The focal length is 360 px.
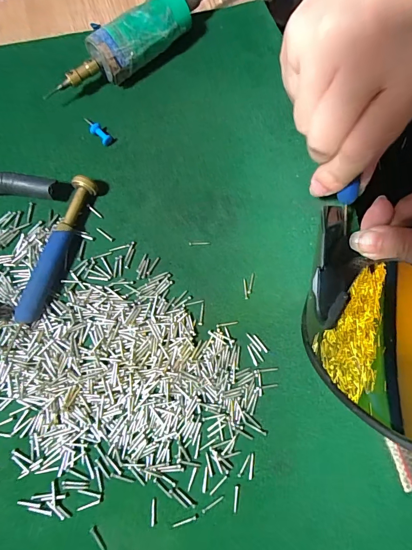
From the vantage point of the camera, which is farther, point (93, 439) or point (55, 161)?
point (55, 161)

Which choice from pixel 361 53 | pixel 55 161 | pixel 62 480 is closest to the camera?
pixel 361 53

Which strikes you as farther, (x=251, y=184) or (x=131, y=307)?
(x=251, y=184)

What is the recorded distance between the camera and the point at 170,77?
0.236m

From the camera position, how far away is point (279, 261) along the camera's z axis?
211mm

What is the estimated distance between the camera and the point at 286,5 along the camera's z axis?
1159 millimetres

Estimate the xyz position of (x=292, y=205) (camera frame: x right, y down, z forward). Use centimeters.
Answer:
(5.3, -4.2, 22.0)

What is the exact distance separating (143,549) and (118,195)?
18.9cm

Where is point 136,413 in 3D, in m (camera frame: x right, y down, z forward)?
(-0.036, 0.072, 0.186)

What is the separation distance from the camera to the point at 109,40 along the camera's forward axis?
0.693 feet

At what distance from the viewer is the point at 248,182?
0.223m

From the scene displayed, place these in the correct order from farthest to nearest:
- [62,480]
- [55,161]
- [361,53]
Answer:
[55,161] → [62,480] → [361,53]

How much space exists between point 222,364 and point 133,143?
0.147 m

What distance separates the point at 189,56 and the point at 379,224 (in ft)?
0.544

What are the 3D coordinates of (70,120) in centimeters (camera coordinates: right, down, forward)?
(-8.6, -9.9, 22.8)

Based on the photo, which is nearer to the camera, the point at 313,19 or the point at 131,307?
the point at 313,19

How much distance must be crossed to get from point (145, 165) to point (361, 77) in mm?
129

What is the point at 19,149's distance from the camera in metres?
0.221

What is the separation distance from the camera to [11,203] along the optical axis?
212 millimetres

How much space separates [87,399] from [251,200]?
0.146m

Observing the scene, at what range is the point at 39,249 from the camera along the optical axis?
203 millimetres

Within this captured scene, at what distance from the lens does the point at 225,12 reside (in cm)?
25.4

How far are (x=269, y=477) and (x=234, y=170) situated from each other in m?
0.175
